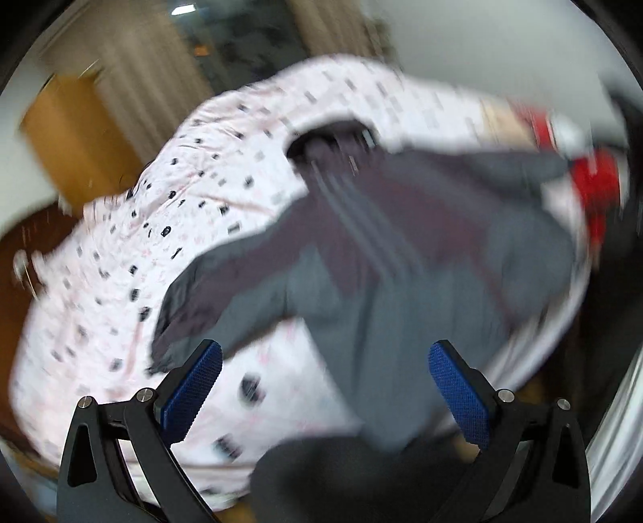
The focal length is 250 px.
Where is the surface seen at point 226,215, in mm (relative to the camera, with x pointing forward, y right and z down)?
(470, -196, -117)

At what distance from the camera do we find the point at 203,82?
1353mm

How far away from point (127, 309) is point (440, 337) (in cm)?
55.0

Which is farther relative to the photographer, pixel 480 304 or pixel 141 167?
pixel 141 167

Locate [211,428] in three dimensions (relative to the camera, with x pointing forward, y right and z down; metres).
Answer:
(0.210, -0.120, 0.168)

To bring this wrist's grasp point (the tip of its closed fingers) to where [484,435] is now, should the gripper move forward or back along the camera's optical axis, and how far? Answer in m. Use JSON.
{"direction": "back", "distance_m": 0.078}

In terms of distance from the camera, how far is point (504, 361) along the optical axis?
169mm

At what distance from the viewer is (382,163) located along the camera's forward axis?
37.1 centimetres

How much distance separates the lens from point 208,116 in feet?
2.530

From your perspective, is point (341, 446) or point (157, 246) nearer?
point (341, 446)

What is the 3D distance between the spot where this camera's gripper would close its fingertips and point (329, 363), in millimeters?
83

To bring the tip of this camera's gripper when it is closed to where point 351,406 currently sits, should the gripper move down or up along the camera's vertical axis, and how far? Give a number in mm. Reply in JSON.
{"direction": "down", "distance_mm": 77}

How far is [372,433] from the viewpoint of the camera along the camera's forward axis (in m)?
0.168

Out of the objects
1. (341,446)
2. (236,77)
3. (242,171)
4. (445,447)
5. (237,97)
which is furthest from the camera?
(236,77)

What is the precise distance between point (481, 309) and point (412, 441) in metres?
0.132

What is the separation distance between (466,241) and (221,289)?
0.953ft

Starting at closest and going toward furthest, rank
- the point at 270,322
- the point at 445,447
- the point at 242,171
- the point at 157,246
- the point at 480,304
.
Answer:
1. the point at 445,447
2. the point at 480,304
3. the point at 270,322
4. the point at 157,246
5. the point at 242,171

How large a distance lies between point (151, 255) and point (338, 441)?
0.558 m

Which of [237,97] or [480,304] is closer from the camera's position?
[480,304]

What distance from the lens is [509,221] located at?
0.236m

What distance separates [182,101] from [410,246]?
7.021ft

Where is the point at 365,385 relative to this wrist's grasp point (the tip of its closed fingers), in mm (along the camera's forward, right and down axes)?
(58, 36, 58)

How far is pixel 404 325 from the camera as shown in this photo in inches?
8.08

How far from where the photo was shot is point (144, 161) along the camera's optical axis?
161.0cm

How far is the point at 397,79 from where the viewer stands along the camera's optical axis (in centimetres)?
74.7

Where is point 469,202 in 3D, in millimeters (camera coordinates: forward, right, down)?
(271, 191, -91)

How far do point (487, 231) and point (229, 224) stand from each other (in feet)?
1.379
